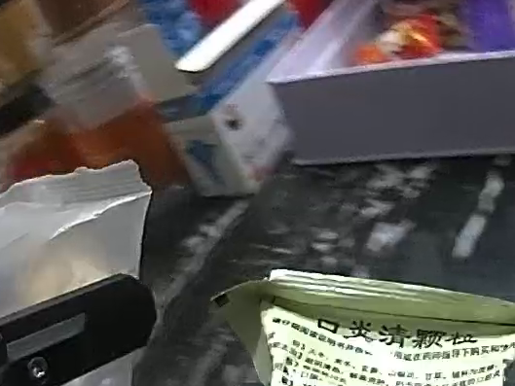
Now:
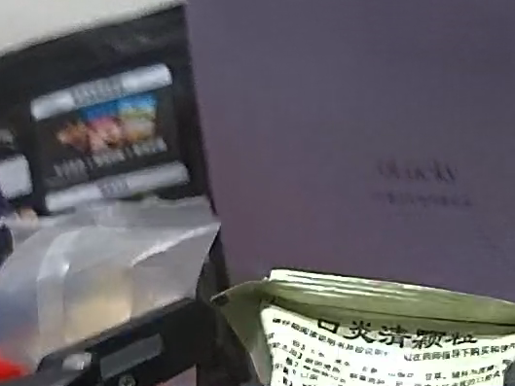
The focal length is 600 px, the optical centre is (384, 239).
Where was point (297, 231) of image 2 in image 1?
out of view
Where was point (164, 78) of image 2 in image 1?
out of view
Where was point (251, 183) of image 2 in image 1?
out of view
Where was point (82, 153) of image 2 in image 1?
out of view
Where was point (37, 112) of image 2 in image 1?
out of view
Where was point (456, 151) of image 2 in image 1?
out of view
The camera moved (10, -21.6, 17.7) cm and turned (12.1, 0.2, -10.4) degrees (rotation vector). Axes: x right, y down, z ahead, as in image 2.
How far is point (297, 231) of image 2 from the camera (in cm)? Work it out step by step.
In image 1: out of view, so can't triangulate
Depth by eye ~ 28.0 cm
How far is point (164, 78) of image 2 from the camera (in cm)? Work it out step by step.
In image 1: out of view, so can't triangulate
Depth by eye ~ 29.8 cm
